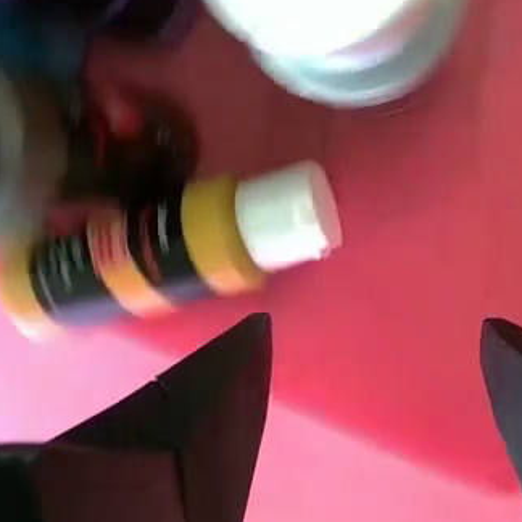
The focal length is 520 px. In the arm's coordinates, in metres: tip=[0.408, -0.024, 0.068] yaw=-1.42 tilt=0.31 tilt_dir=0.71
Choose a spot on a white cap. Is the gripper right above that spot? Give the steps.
White cap: pixel (287, 216)
Spot straight below the gripper: (392, 291)
Error right in the picture ≈ -0.026 m
Error up in the picture ≈ 0.024 m
Picture right, in the arm's axes = (cos(yaw), sin(yaw)) = (cos(-1.42), sin(-1.42)) = (0.150, -0.989)
Picture up, in the arm's axes = (-sin(yaw), cos(yaw)) = (0.989, 0.150)
Move = error right * picture right + error up * picture up = -0.026 * (0.150, -0.989) + 0.024 * (0.989, 0.150) = (0.020, 0.029) m
New position = tip + move = (0.408, -0.024) + (0.020, 0.029) = (0.428, 0.005) m
Distance to move = sqrt(0.020^2 + 0.029^2) = 0.035 m
Lined up (within 0.02 m)? 0.035 >= 0.02, so no
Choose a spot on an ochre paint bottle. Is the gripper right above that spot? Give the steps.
Ochre paint bottle: pixel (173, 250)
Spot straight below the gripper: (392, 291)
Error right in the picture ≈ -0.055 m
Error up in the picture ≈ 0.015 m
Picture right, in the arm's axes = (cos(yaw), sin(yaw)) = (cos(-1.42), sin(-1.42)) = (0.150, -0.989)
Picture up, in the arm's axes = (-sin(yaw), cos(yaw)) = (0.989, 0.150)
Move = error right * picture right + error up * picture up = -0.055 * (0.150, -0.989) + 0.015 * (0.989, 0.150) = (0.007, 0.057) m
New position = tip + move = (0.408, -0.024) + (0.007, 0.057) = (0.415, 0.033) m
Distance to move = sqrt(0.007^2 + 0.057^2) = 0.057 m
Lined up (within 0.02 m)? 0.057 >= 0.02, so no
